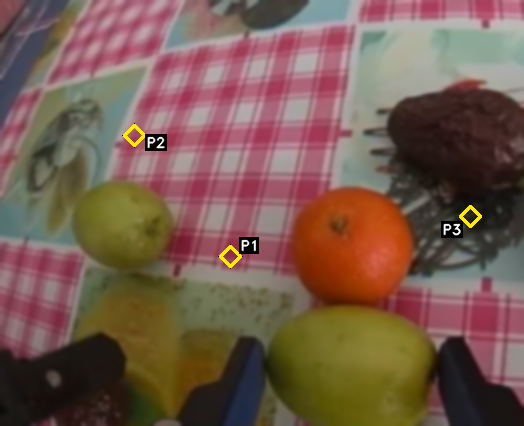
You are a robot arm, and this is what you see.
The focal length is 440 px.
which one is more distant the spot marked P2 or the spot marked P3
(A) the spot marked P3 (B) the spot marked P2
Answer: (B) the spot marked P2
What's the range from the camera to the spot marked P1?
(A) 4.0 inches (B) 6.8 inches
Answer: (B) 6.8 inches
